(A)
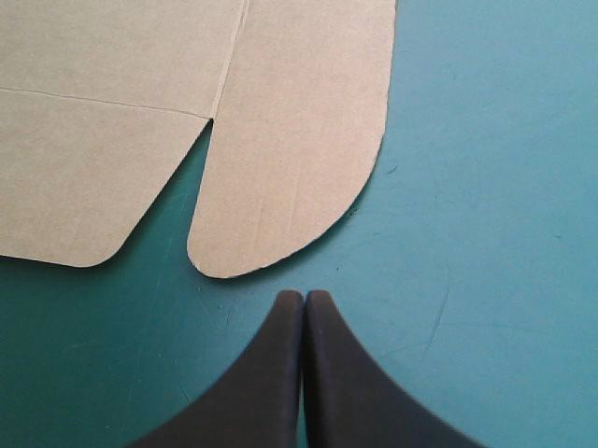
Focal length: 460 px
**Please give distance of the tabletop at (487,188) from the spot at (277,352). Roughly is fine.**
19 centimeters

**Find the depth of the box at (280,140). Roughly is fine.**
26 centimeters

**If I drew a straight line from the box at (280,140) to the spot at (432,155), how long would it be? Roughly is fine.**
8 centimeters

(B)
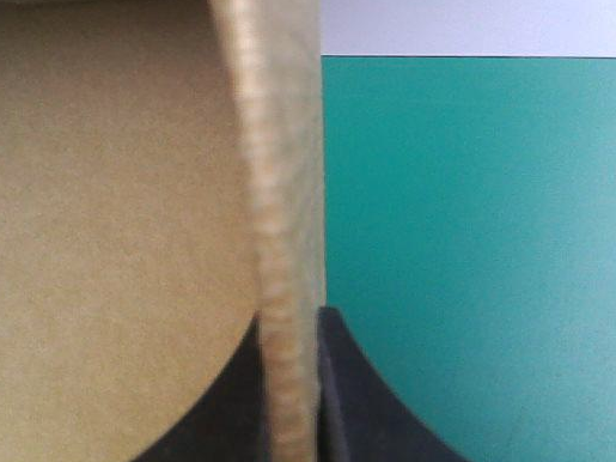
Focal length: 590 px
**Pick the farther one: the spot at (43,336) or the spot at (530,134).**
The spot at (530,134)

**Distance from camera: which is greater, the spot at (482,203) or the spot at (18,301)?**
The spot at (482,203)

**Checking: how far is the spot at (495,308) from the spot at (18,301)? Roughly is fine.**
31 centimeters

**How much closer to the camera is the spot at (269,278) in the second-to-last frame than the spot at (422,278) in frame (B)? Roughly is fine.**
22 centimeters

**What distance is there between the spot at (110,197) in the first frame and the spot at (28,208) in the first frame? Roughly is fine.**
5 centimeters

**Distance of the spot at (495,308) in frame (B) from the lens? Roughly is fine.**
42 centimeters

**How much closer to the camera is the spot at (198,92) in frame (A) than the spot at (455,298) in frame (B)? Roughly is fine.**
16 centimeters

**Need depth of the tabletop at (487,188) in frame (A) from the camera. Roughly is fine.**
24 centimeters

